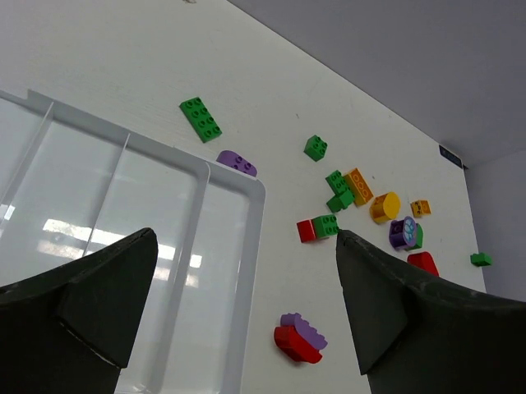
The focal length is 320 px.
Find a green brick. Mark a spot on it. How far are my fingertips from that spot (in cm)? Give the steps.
Where the fingertips would meet: pixel (245, 236), depth ≈ 14.9 cm
Green brick: pixel (194, 110), depth ≈ 45.5 cm
Forward = object depth - fingertip depth = 45.5 - 14.9 = 30.6 cm
Right of the fingertips ≈ -8.3 cm
Down from the fingertips ≈ -14.4 cm
Straight-line distance = sqrt(forward^2 + right^2 + down^2) = sqrt(30.6^2 + (-8.3)^2 + (-14.4)^2) = 34.8 cm
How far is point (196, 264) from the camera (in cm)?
39.6
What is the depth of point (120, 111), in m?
0.41
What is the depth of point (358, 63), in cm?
67.0
